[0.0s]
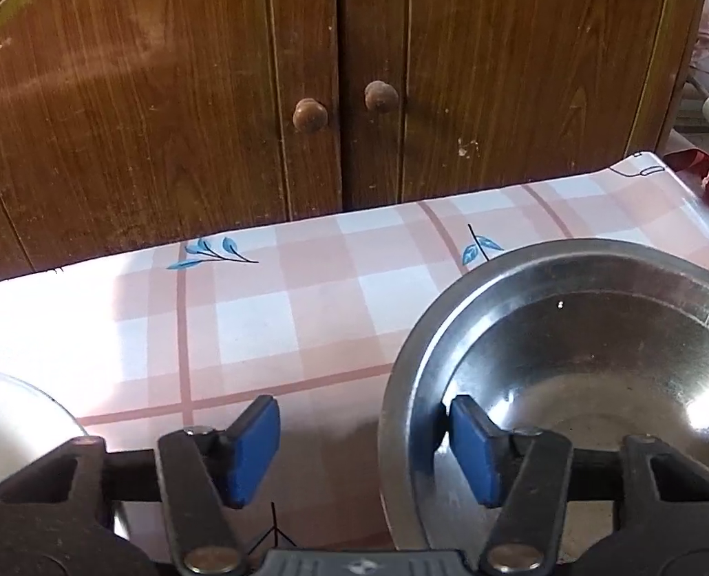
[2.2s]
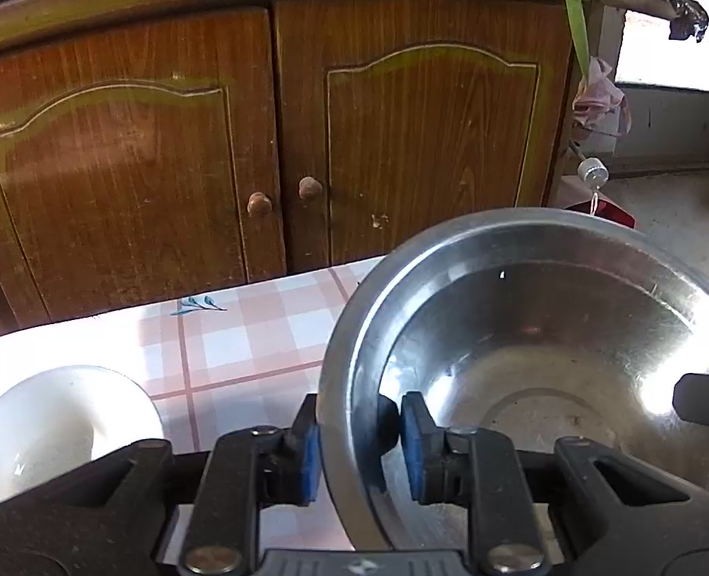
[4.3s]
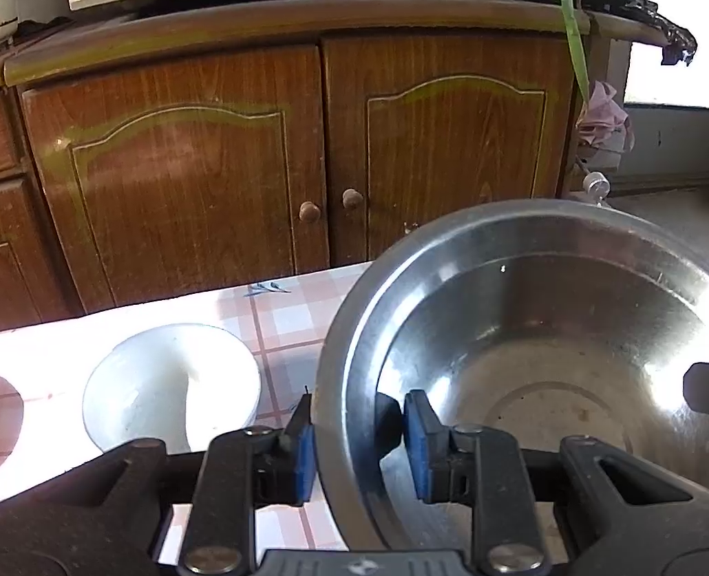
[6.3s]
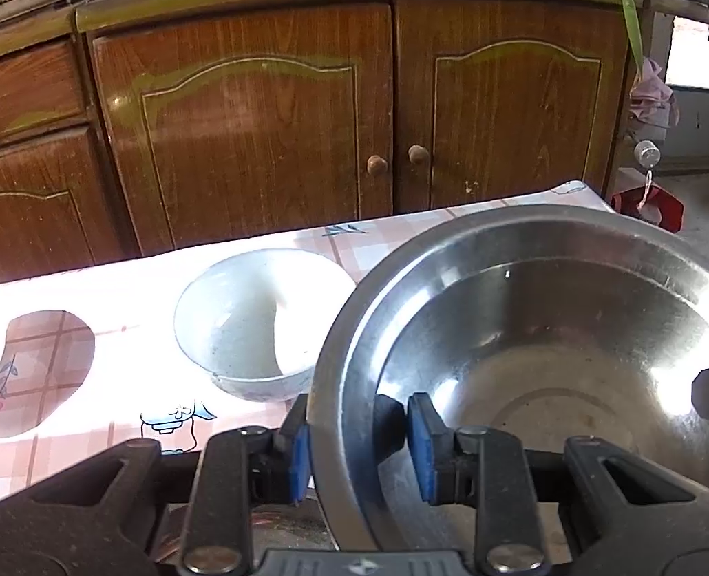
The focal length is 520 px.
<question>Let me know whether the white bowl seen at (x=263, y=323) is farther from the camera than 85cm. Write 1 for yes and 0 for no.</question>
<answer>0</answer>
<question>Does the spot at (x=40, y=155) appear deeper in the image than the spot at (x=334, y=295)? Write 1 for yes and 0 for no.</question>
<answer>1</answer>
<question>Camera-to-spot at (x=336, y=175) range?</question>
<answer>67.5cm.</answer>
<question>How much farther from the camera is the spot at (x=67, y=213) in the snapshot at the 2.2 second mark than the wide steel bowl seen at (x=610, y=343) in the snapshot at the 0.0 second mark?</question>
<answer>31.6cm.</answer>
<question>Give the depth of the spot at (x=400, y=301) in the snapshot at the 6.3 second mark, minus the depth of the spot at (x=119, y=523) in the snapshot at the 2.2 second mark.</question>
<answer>9.5cm.</answer>
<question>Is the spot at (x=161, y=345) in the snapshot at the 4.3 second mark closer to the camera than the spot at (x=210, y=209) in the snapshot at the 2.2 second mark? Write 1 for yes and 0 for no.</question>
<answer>1</answer>
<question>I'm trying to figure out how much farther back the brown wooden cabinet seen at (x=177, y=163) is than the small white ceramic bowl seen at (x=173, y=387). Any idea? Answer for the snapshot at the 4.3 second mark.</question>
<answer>21.2cm.</answer>
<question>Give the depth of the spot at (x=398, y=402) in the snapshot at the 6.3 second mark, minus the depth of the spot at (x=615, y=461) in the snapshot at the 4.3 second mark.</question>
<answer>7.3cm.</answer>
